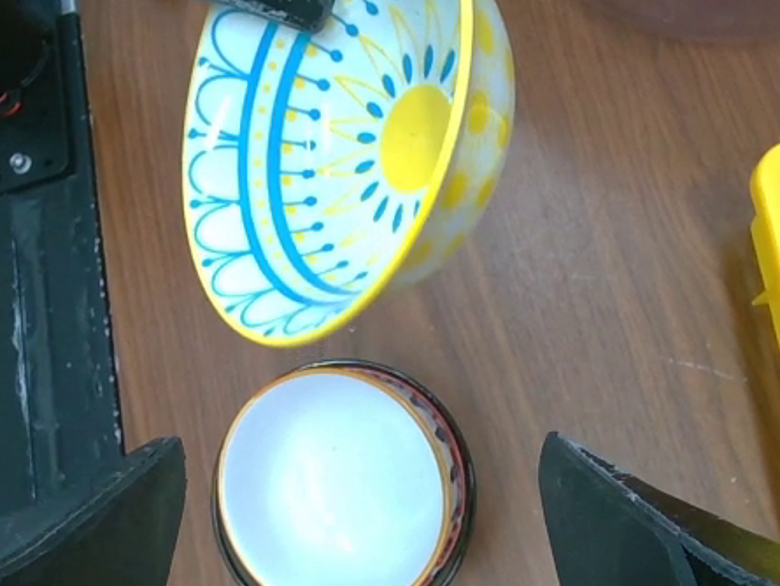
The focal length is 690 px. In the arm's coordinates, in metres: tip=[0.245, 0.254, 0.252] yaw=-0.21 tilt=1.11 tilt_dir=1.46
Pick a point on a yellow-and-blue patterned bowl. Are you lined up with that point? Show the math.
Yellow-and-blue patterned bowl: pixel (342, 169)
Spot straight below the gripper: (433, 485)
Error right in the image ~ -0.017 m
Error up in the image ~ 0.095 m
Image right, in the arm's axes = (cos(yaw), sin(yaw)) = (cos(-0.21), sin(-0.21)) = (0.978, -0.208)
Image up, in the arm's axes = (-sin(yaw), cos(yaw)) = (0.208, 0.978)
Move = error right * image right + error up * image up = -0.017 * (0.978, -0.208) + 0.095 * (0.208, 0.978) = (0.003, 0.096) m
Target = tip + move = (0.245, 0.254) + (0.003, 0.096) = (0.248, 0.350) m
Distance to move = sqrt(0.003**2 + 0.096**2) = 0.096 m
Lined up (within 0.02 m)? 0.096 >= 0.02, so no
